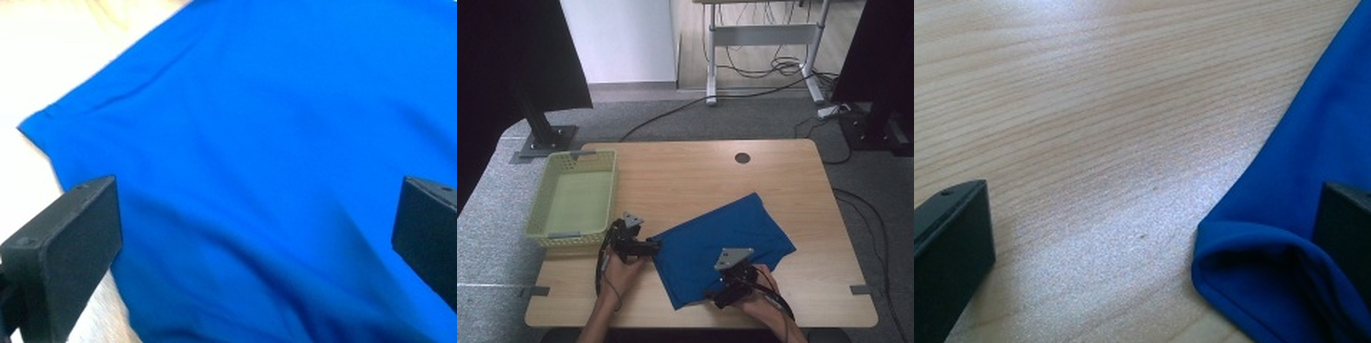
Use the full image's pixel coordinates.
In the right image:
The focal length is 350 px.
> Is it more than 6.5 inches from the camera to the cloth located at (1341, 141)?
No
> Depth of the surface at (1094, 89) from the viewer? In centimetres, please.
12.7 centimetres
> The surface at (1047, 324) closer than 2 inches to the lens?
No
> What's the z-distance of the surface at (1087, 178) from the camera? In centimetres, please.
11.0 centimetres
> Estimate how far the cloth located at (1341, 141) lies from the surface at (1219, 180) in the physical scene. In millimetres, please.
37 millimetres
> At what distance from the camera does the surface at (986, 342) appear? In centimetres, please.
8.6 centimetres
